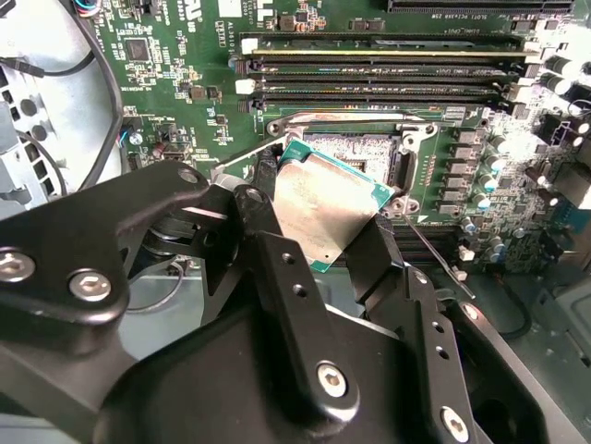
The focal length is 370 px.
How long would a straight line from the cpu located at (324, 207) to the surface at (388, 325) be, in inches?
It comes to 2.1 in.
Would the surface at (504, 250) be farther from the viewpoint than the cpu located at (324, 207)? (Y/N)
Y
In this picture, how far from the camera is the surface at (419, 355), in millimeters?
Maybe 82 mm.
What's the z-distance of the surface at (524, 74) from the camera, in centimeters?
Estimated at 18.7 cm.
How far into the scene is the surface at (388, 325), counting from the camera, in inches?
Estimated at 4.2 in.
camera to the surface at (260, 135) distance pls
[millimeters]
226 mm, roughly.
